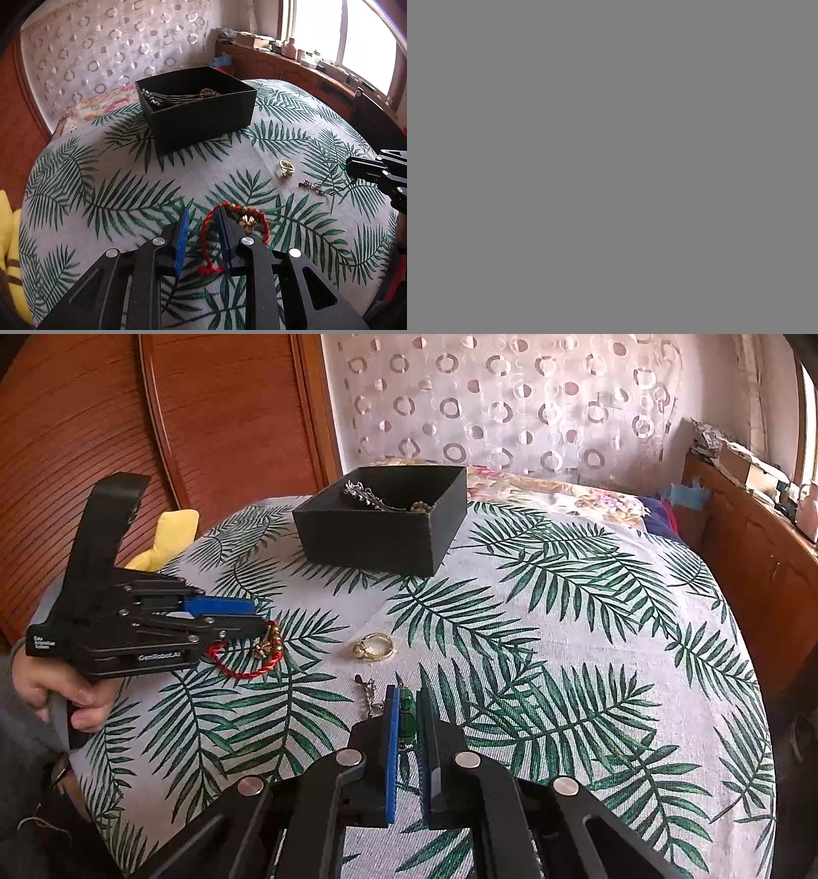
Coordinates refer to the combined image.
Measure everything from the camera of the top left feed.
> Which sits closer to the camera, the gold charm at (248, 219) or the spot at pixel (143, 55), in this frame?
The gold charm at (248, 219).
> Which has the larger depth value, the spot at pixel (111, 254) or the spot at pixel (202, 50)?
The spot at pixel (202, 50).
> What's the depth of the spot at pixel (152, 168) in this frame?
About 16.3cm.
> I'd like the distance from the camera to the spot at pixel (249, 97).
About 16.5cm.
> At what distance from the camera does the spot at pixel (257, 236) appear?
About 11.7cm.
